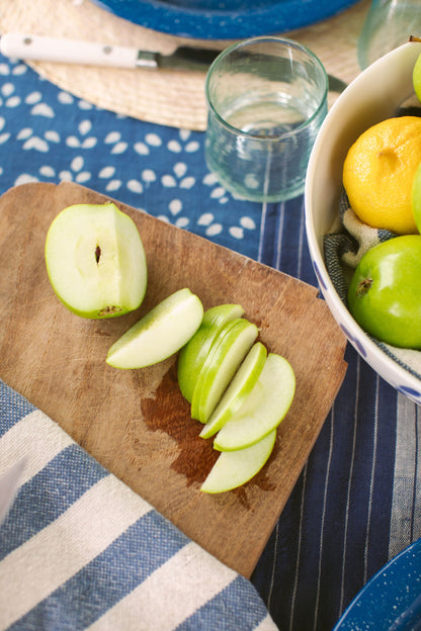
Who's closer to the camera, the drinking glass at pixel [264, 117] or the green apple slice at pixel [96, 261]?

The green apple slice.

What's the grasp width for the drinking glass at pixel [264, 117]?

7.7 cm.

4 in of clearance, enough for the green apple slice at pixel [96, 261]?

Yes.

